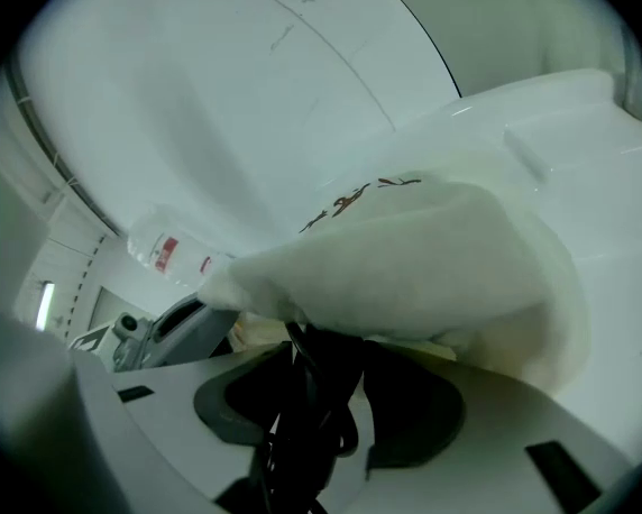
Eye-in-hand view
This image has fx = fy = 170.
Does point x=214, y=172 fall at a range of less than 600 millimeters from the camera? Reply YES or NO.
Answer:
YES
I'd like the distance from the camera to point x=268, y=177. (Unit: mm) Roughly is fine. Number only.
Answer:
338
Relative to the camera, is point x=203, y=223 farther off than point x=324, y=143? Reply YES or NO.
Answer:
YES
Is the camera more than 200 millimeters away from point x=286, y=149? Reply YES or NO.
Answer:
YES
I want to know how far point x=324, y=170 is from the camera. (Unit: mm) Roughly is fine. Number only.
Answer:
286
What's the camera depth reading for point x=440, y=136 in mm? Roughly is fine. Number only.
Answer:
153
